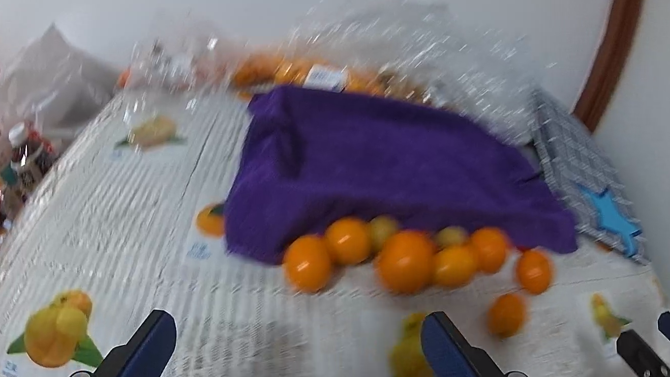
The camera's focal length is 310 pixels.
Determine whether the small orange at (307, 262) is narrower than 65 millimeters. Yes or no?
Yes
